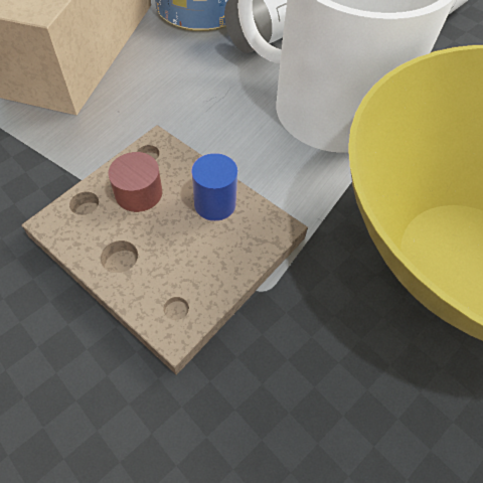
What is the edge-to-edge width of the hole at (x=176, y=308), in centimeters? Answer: 1.4
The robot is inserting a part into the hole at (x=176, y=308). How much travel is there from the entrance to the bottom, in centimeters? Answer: 0.6
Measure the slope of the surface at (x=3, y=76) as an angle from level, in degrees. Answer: 90
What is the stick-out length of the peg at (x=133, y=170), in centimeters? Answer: 2.1
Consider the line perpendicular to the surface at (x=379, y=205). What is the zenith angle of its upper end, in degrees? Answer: 57
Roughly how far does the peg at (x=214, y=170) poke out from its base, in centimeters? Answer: 3.1
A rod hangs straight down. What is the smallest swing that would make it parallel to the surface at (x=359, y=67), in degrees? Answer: 1
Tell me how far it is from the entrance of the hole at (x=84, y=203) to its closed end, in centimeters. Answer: 1.2
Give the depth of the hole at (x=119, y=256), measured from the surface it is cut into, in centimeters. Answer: 1.2
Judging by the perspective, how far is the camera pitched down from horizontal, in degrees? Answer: 58
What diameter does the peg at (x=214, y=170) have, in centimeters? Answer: 2.6
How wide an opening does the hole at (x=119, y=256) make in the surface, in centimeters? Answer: 2.2
